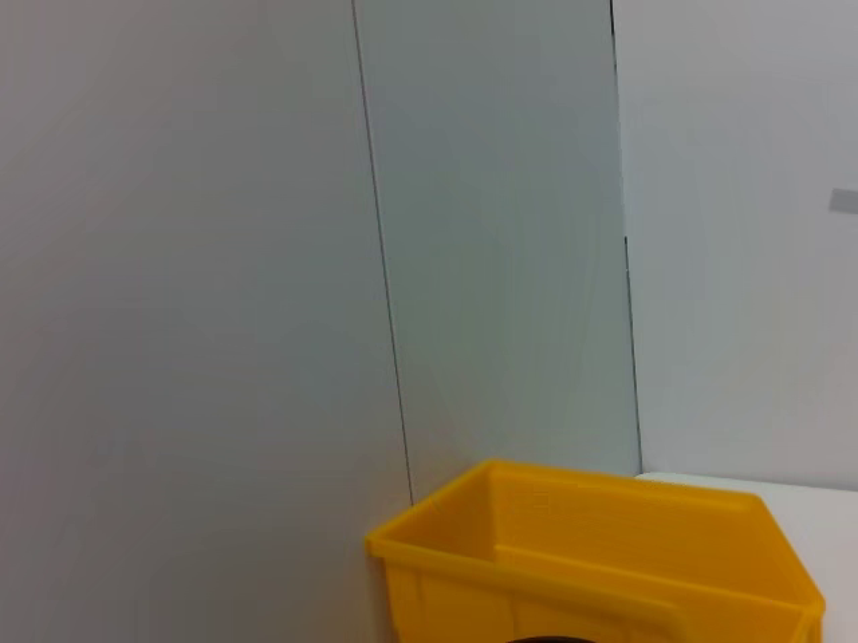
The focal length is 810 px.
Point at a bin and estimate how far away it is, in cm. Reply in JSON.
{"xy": [523, 549], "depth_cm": 56.3}
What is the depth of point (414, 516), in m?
0.493
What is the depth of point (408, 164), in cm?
49.8
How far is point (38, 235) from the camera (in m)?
0.303
